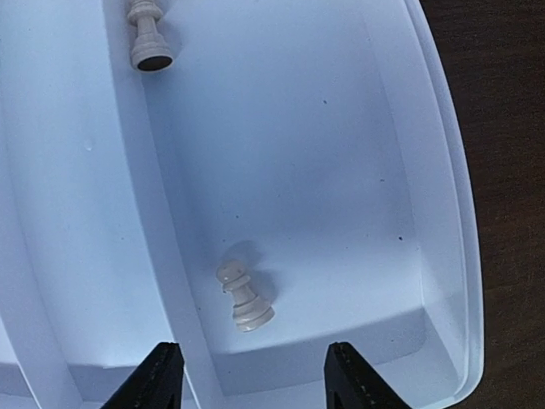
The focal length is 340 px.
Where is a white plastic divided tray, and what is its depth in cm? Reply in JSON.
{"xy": [93, 187], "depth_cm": 13.8}
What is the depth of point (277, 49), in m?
0.13
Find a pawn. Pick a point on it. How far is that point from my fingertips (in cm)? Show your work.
Where the fingertips would meet: at (253, 361), depth ≈ 9.2 cm
Pawn: at (253, 310), depth ≈ 12.6 cm
Forward = object depth - fingertip depth = 12.6 - 9.2 = 3.4 cm
Right of the fingertips ≈ 0.0 cm
Down from the fingertips ≈ -0.4 cm
Total distance = sqrt(forward^2 + right^2 + down^2) = sqrt(3.4^2 + 0.0^2 + (-0.4)^2) = 3.4 cm
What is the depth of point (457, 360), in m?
0.10
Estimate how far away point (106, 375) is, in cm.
14.1
